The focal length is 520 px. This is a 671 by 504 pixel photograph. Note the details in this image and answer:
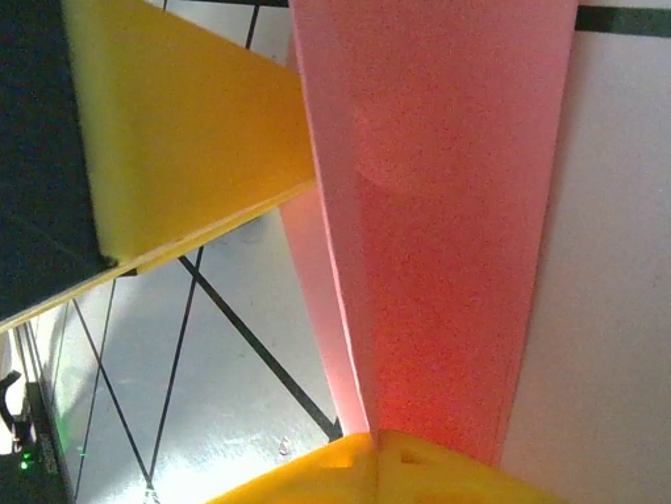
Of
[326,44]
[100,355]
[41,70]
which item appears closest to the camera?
[41,70]

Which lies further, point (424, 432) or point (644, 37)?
point (424, 432)

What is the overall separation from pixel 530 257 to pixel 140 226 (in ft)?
0.203

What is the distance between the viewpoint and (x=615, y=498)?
0.074 metres

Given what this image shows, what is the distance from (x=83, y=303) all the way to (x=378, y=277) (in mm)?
295

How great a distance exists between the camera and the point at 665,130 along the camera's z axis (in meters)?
0.073

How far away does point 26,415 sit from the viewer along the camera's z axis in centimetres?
44.1

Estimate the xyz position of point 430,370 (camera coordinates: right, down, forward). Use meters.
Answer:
(0.019, 0.023, 0.100)

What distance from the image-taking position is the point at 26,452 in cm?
38.8

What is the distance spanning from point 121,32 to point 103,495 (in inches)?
11.44

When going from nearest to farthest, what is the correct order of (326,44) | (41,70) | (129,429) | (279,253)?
(41,70) < (326,44) < (279,253) < (129,429)

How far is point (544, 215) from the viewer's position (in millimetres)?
87

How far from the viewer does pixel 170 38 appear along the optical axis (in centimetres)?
6.8

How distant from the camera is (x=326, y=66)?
0.366 feet

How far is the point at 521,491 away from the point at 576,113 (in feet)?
0.194

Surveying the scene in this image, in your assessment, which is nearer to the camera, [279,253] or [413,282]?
[413,282]

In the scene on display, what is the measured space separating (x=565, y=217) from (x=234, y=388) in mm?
124

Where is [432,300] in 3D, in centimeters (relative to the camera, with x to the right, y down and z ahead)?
(1.9, 0.9, 10.0)

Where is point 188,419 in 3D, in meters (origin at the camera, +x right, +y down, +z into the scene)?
(-0.056, 0.064, 0.199)

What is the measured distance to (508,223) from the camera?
0.295 ft

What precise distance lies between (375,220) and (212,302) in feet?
0.330

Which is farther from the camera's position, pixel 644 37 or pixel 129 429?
pixel 129 429

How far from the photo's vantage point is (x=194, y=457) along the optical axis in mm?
194
